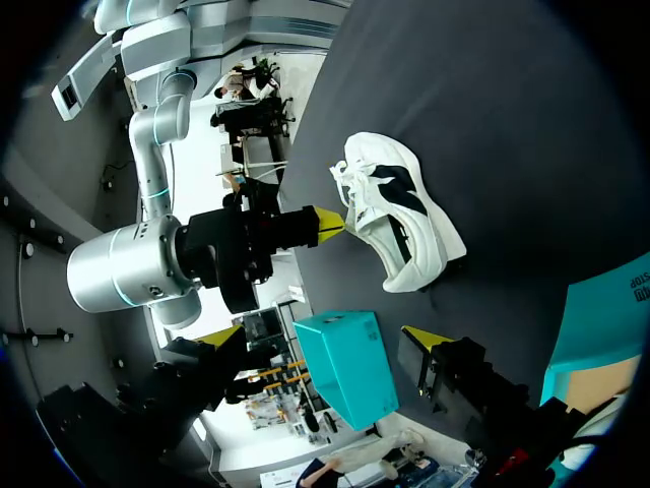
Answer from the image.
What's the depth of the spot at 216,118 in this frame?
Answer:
2.52 m
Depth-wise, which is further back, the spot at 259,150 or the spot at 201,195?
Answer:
The spot at 259,150
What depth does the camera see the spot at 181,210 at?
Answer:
2.94 m
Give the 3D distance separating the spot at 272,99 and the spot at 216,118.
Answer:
1.14 m
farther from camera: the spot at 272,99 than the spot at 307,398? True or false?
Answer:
True
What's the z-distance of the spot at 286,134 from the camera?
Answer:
3.05 m
